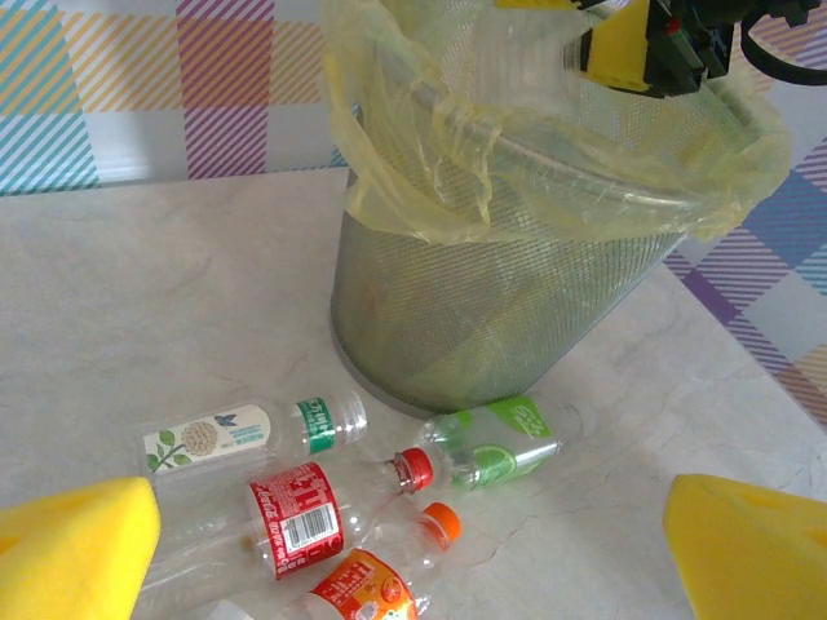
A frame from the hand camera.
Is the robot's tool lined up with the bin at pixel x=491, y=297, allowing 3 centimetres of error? no
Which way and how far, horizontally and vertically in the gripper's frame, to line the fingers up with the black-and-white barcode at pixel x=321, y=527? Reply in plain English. The sideways and vertical offset from the gripper's axis to the black-and-white barcode at pixel x=321, y=527 is 5.3 centimetres to the left and 18.5 centimetres down.
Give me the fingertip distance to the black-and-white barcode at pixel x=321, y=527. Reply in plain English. The straight-line distance between the gripper tips and the black-and-white barcode at pixel x=321, y=527 is 24.7 centimetres.
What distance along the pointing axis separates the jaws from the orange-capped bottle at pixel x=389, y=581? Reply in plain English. The fingertips would draw level with the orange-capped bottle at pixel x=389, y=581 after a forward move of 13.4 centimetres.
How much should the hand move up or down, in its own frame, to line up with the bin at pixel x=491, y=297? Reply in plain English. The TCP, moving up or down in the gripper's own frame to center on the bin at pixel x=491, y=297, needs to go 5.6 centimetres down.
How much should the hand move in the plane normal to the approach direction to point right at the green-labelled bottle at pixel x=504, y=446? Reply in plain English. To center the green-labelled bottle at pixel x=504, y=446 on the tool axis, the gripper moves 7.4 centimetres to the right and 18.7 centimetres down.
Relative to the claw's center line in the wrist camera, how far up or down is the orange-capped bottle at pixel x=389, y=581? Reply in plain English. The TCP, moving up or down in the tool frame to center on the orange-capped bottle at pixel x=389, y=581, needs to go 20.8 centimetres down.
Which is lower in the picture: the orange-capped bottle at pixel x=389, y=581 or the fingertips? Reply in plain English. The orange-capped bottle at pixel x=389, y=581 is lower in the picture.
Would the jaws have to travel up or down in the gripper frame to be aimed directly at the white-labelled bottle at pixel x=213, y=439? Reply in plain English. In the gripper frame, pointing straight at the white-labelled bottle at pixel x=213, y=439 requires the gripper to move down.
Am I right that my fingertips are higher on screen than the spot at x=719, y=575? Yes.
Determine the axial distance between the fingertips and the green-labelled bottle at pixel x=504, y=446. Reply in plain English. Depth-wise, along the approach, the green-labelled bottle at pixel x=504, y=446 lies in front of the fingers by 23.1 centimetres.
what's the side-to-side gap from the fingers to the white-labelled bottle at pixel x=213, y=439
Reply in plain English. With respect to the gripper tips, the lateral displacement of the white-labelled bottle at pixel x=213, y=439 is 12.5 centimetres to the left.
